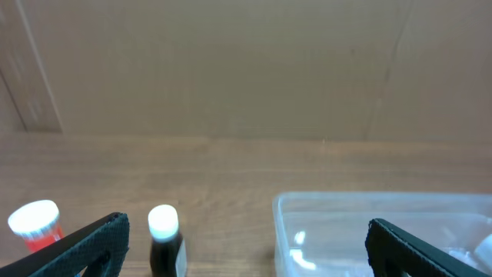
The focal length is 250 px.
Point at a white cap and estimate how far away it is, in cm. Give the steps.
Pixel: (163, 215)
Opposite edges: (160, 206), (166, 240)
Span in pixels = sqrt((166 - 160)^2 + (240 - 206)^2) = 35 px
Real span ≈ 3.7 cm
Depth = focal length * real span / span in pixels = 250 * 3.7 / 35 = 26.4 cm
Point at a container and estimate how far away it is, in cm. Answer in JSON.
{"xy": [321, 218], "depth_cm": 33.6}
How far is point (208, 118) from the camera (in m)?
0.633
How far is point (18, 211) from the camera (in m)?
0.223
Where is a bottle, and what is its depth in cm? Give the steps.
Pixel: (167, 250)
Opposite edges: (152, 241), (184, 240)
Span in pixels = sqrt((184 - 152)^2 + (241 - 240)^2) = 32 px
Real span ≈ 3.6 cm
Depth = focal length * real span / span in pixels = 250 * 3.6 / 32 = 28.1 cm
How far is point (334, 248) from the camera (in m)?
0.370
